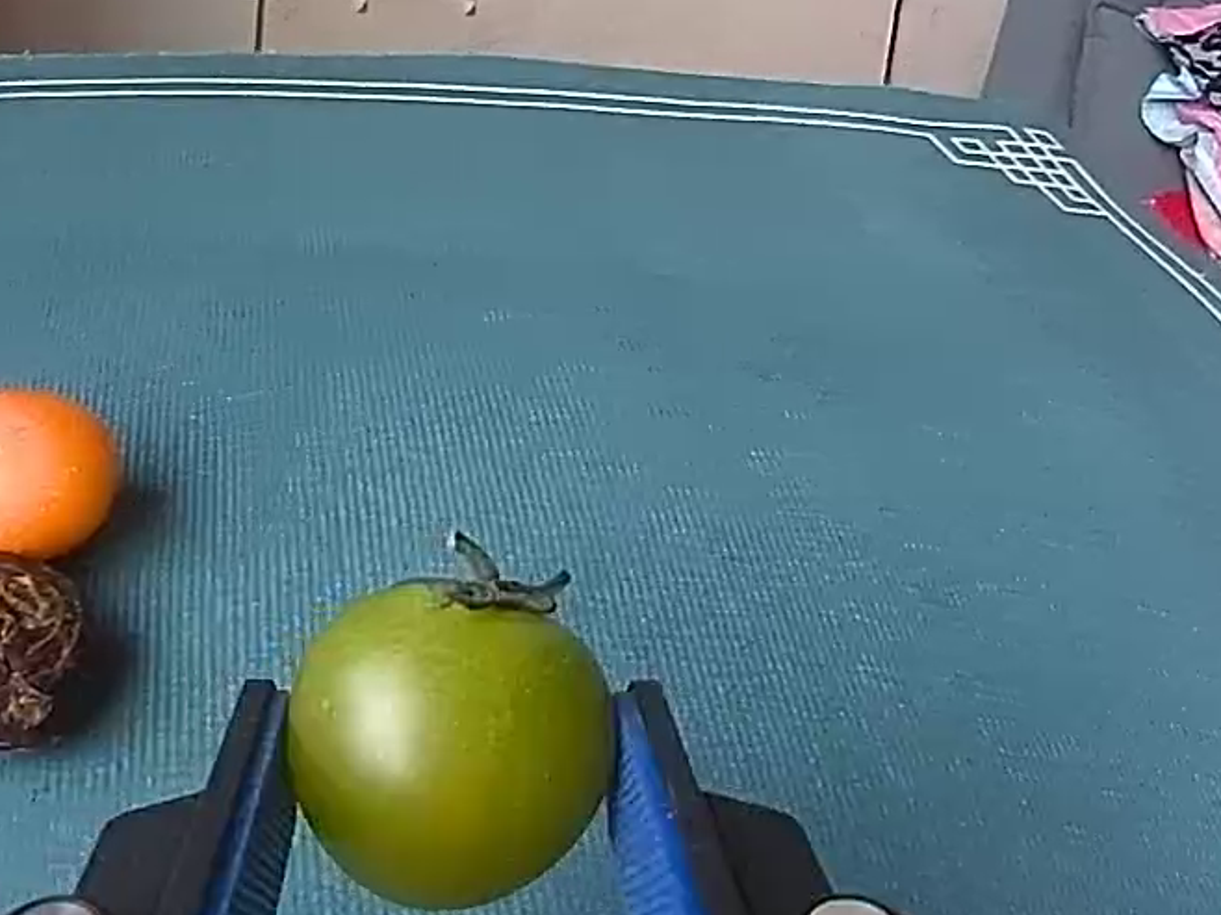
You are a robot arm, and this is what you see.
Which vertical edge of the frame is not the closest one to the mandarin seen at x=21, y=474, left or right?

right

Is the list [the green tomato seen at x=451, y=767, the mandarin seen at x=21, y=474] already sorted by image x from smallest to largest, with x growing rightward?

no

Trimming the image upward from its lower edge, which of the green tomato seen at x=451, y=767 or the mandarin seen at x=21, y=474 is the first to be trimmed off?

the green tomato

If the robot must leave behind whichever item appears nearer the top of the photo, which of the mandarin seen at x=21, y=474 or the green tomato seen at x=451, y=767 does it take?

the green tomato

